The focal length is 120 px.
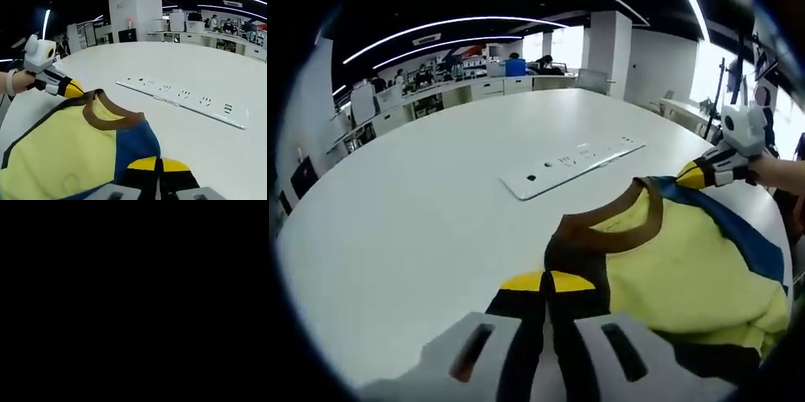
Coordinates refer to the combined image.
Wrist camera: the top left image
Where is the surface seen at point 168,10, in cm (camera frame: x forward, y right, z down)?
(427.3, 138.3, -430.6)

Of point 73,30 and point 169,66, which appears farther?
point 73,30

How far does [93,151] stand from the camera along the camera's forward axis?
5.32 inches

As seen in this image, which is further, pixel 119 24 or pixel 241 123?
pixel 119 24

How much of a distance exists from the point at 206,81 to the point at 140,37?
2.516m

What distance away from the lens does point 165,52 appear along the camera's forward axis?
0.491 metres

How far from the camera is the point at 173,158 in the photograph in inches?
4.48

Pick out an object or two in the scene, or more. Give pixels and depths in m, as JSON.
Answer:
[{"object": "shirt", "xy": [61, 143], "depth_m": 0.146}, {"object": "white pillar", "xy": [136, 9], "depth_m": 2.011}]

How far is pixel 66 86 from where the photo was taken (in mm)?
240

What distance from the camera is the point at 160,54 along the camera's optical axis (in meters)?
0.488

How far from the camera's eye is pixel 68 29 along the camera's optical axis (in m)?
4.483

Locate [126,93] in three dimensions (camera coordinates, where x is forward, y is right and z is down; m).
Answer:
(0.246, -0.015, -0.013)

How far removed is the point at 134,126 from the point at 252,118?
0.627ft

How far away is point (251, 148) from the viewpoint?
0.083 meters

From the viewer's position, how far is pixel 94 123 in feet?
0.581

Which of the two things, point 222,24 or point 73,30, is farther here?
point 73,30

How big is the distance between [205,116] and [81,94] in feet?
0.840

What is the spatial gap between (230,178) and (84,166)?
0.539ft
